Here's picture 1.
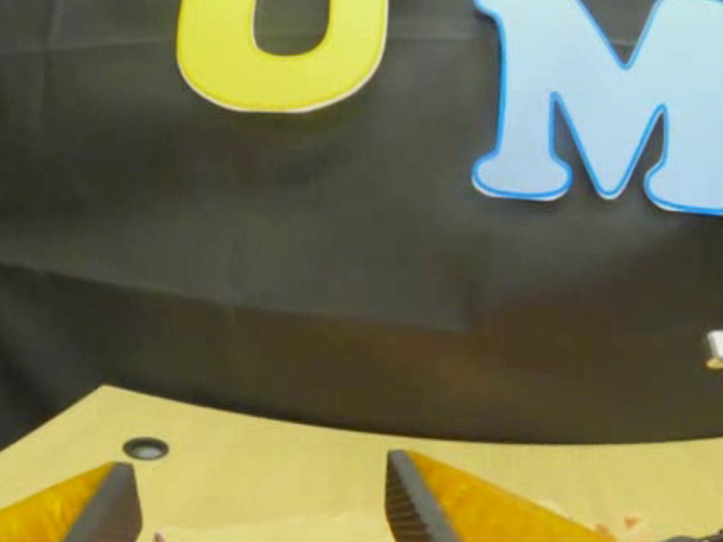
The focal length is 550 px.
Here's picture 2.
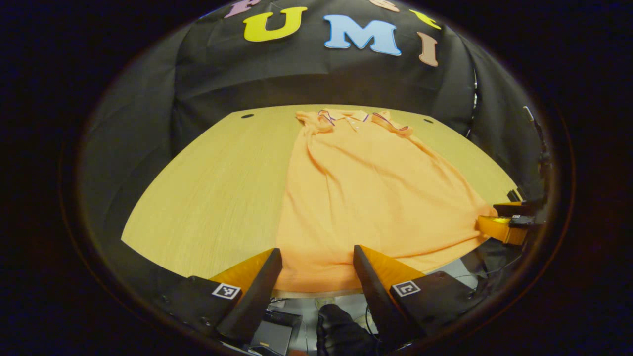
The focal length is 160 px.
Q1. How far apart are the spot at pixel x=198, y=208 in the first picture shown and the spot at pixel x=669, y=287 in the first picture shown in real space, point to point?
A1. It comes to 65.5 centimeters.

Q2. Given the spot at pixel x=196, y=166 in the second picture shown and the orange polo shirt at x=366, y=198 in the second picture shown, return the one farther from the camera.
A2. The spot at pixel x=196, y=166 in the second picture shown, by depth.

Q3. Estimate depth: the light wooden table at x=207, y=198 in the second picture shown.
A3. Approximately 21.6 centimeters.

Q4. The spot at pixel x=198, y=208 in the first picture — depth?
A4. It's roughly 69.8 centimeters from the lens.

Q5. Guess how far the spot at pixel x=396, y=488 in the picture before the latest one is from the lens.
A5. The camera is 14.0 centimeters from the spot at pixel x=396, y=488 in the picture before the latest one.

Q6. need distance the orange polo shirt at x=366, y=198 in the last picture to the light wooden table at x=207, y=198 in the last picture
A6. Somewhere around 25.1 centimeters.

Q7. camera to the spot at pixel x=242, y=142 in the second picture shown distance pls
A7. Maybe 37.5 centimeters.

